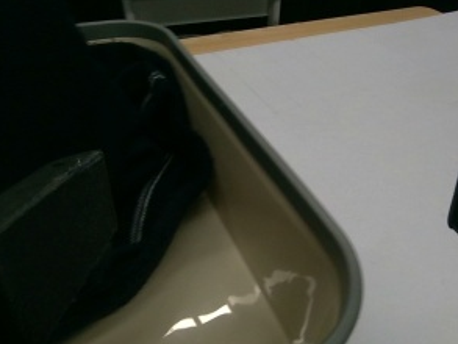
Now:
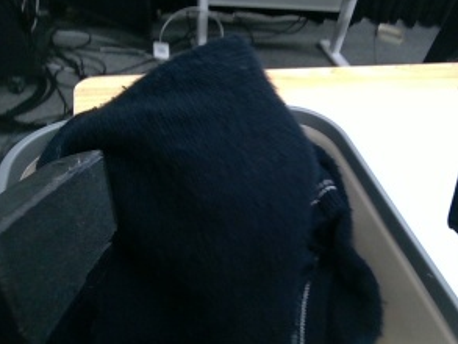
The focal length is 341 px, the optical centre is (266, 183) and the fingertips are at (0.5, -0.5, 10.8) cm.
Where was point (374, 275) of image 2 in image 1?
[204, 142]
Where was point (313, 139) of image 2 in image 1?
[150, 50]
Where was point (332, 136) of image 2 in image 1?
[164, 42]
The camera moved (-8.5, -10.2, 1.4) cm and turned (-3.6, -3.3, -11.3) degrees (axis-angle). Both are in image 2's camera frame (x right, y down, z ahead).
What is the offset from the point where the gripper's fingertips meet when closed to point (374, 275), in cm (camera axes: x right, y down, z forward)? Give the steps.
In image 1: (204, 142)
Lens distortion: small
Without the rotation = (204, 142) rotated by (3.6, 3.3, 11.3) degrees = (235, 111)
Disparity in y = 111 - 275 = -164 px
Pixels from centre = 111 - 183 = -72 px
Depth = (focal length * move down - pixels from centre * move ahead) / disparity = (341 * (-10.2) - (-72) * 1.4) / (-164) = (-3478.2 - (-100.8)) / (-164) = -3377.4 / (-164) = 20.6 cm
Right of the camera = (x - centre x) * depth / focal length = (374 - 266) * 20.6 / 341 = 6.5 cm
Down from the camera = (y - centre y) * depth / focal length = (275 - 183) * 20.6 / 341 = 5.6 cm
From the fingertips = (right, down, depth) - fingertips = (6.5, 5.6, 20.6) - (0.5, -0.5, 10.8) = (6.0, 6.1, 9.8) cm
Between the fingers? no
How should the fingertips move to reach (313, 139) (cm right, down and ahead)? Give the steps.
In image 1: (150, 50)
Lens distortion: small
Without the rotation = (150, 50) rotated by (3.6, 3.3, 11.3) degrees = (199, 8)
Disparity in y = 8 - 139 = -131 px
Pixels from centre = 8 - 183 = -175 px
Depth = (focal length * move down - pixels from centre * move ahead) / disparity = (341 * (-10.2) - (-175) * 1.4) / (-131) = (-3478.2 - (-245)) / (-131) = -3233.2 / (-131) = 24.7 cm
Right of the camera = (x - centre x) * depth / focal length = (313 - 266) * 24.7 / 341 = 3.4 cm
Down from the camera = (y - centre y) * depth / focal length = (139 - 183) * 24.7 / 341 = -3.2 cm
From the fingertips = (right, down, depth) - fingertips = (3.4, -3.2, 24.7) - (0.5, -0.5, 10.8) = (2.9, -2.7, 13.9) cm
Between the fingers? no
